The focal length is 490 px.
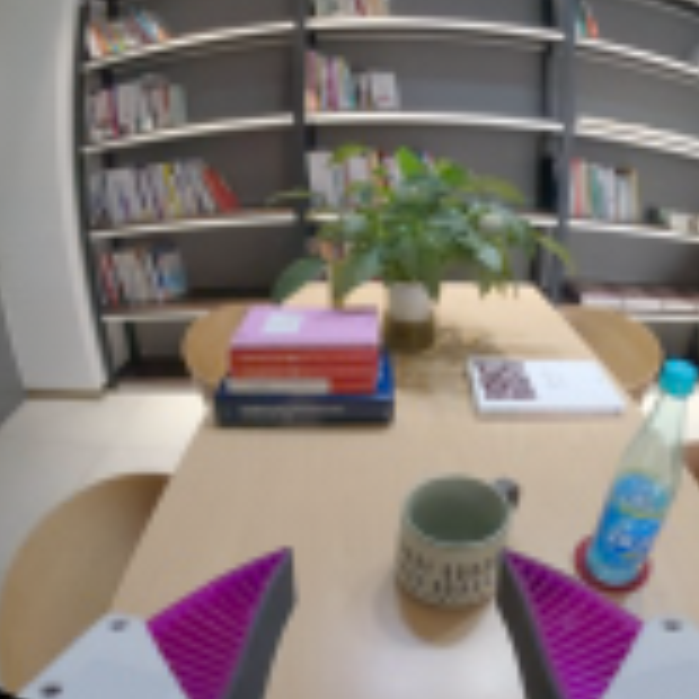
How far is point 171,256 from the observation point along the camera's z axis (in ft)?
7.400

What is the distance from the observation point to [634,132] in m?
1.707

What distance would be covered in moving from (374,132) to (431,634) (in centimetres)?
210.7

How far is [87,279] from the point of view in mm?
2144

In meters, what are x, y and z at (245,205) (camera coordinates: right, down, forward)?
(-0.503, -0.682, 2.244)

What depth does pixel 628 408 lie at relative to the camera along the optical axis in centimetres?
68.9

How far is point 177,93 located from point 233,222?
707 mm

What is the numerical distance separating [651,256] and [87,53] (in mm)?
2999

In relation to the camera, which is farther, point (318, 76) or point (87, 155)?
point (87, 155)

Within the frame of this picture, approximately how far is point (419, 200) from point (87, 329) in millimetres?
1994

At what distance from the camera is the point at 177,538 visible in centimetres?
49.0

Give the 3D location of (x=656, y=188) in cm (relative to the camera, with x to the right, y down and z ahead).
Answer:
(152.3, -83.1, 203.4)

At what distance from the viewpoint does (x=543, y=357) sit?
87.3 cm

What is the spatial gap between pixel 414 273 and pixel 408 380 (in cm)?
18.5

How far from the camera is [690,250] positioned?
7.093 ft

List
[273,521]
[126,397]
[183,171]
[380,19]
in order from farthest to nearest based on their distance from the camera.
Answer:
[126,397], [183,171], [380,19], [273,521]

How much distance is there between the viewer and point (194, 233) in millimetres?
2322

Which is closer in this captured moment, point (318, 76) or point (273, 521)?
point (273, 521)

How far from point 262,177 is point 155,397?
119.2 centimetres

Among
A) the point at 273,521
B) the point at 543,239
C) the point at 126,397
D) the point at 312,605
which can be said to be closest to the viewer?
the point at 312,605

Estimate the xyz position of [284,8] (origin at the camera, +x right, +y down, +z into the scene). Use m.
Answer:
(-0.329, -1.547, 1.827)

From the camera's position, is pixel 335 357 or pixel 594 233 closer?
pixel 335 357

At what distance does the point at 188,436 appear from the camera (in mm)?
2022
